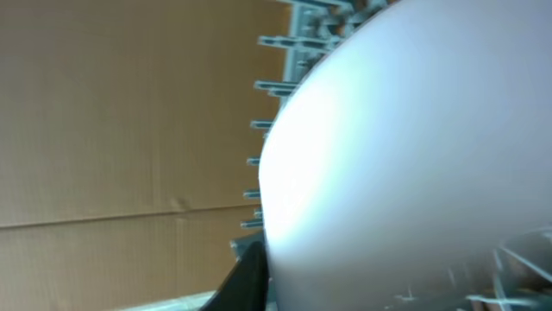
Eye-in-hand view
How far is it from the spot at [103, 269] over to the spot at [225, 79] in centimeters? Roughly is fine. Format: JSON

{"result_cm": 41}

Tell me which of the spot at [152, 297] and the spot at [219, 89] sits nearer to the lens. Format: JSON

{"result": "spot at [219, 89]"}

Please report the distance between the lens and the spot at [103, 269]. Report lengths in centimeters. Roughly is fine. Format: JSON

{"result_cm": 50}

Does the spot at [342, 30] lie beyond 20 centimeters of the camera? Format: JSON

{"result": true}

